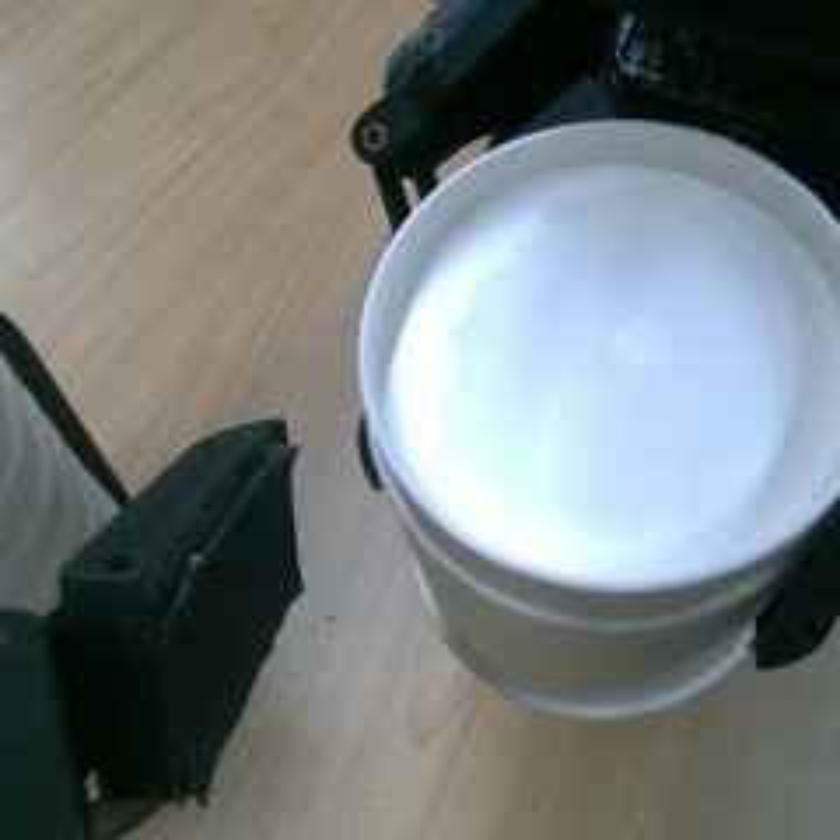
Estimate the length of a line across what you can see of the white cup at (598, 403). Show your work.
Physical size ≈ 5.4 cm
Edge pixels: (379, 270), (813, 534)
Apparent size = √((813 - 379)² + (534 - 270)²) = 508 px
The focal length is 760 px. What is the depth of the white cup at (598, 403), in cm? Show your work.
Distance from the camera = focal length × physical size / apparent size = 760 × 5.4 / 508 = 8.1 cm
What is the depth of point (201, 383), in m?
0.298
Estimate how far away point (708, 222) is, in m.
0.090
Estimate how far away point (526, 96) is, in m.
0.135
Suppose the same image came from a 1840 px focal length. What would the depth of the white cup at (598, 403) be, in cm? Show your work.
Distance from the camera = focal length × physical size / apparent size = 1840 × 5.4 / 508 = 19.6 cm
